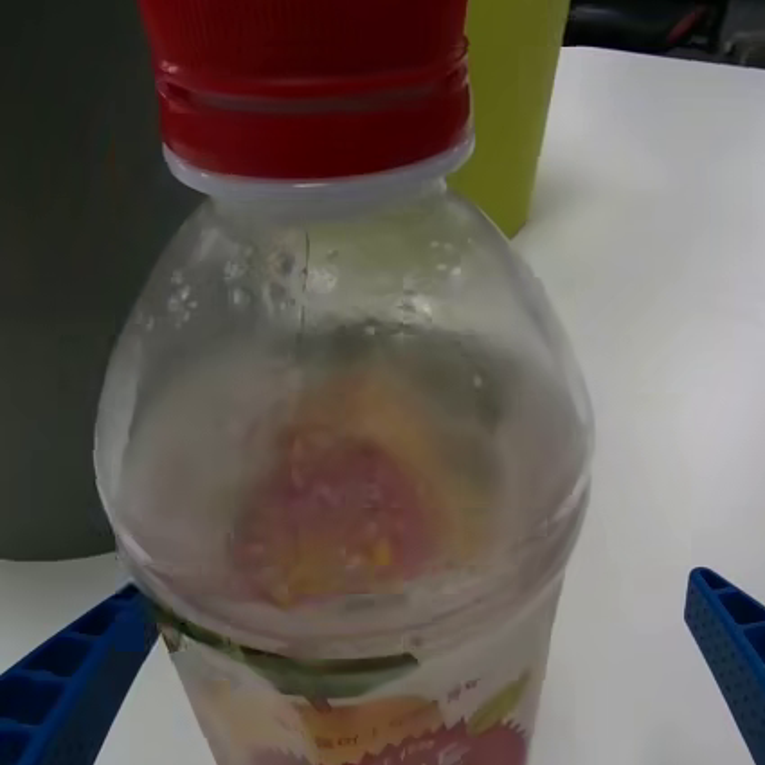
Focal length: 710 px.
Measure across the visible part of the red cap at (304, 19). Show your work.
True size ~ 2.9 cm
Edges: (148, 30), (466, 9)
Apparent size = sqrt((466 - 148)**2 + (30 - 9)**2) = 319 px
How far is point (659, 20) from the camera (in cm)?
236.6
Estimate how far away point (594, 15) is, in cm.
236.3
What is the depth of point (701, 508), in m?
0.279
